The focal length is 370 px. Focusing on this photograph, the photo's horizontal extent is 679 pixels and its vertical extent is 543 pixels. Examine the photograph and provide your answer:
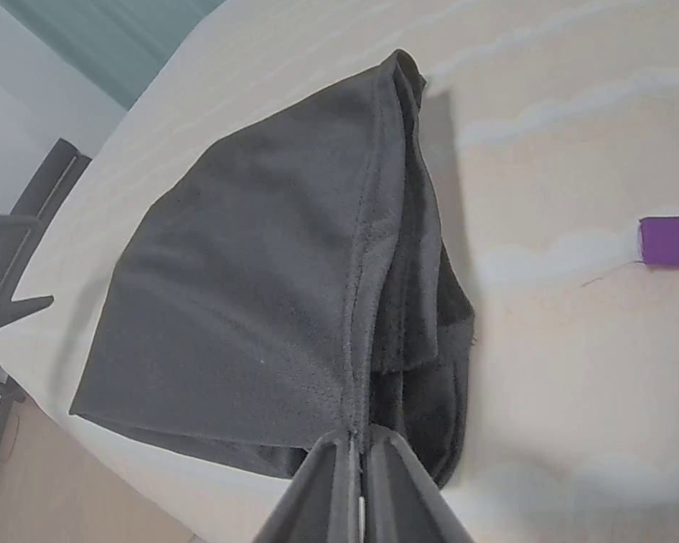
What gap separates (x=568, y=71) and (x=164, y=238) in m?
0.28

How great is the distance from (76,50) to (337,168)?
9.327 feet

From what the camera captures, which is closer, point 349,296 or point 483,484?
point 483,484

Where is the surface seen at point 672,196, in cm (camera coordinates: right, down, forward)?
(11.8, -2.5, 10.1)

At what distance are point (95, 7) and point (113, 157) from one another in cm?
177.1

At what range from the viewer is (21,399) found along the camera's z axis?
71.45 inches

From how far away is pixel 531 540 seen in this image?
87 millimetres

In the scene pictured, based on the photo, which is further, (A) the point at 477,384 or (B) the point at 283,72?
(B) the point at 283,72

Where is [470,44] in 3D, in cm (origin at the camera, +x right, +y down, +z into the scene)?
(8.5, -14.6, 20.7)

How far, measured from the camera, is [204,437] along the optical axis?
16.3 cm

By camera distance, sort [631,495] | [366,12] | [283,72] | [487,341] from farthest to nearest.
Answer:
[283,72], [366,12], [487,341], [631,495]

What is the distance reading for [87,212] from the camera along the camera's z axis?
635 millimetres

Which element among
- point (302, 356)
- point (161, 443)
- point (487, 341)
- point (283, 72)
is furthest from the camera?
point (283, 72)

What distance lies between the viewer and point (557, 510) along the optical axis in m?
0.09

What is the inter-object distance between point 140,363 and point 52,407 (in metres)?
0.24

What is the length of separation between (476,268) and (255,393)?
0.10 m

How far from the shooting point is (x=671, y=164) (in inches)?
4.15

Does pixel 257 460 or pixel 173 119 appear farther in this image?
pixel 173 119

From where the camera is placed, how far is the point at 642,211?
10.7cm

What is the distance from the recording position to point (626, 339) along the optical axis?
95 millimetres

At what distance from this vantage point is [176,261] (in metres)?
0.23

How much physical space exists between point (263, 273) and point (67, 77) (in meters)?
2.88

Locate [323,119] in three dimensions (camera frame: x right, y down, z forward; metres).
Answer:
(-0.010, -0.089, 0.207)
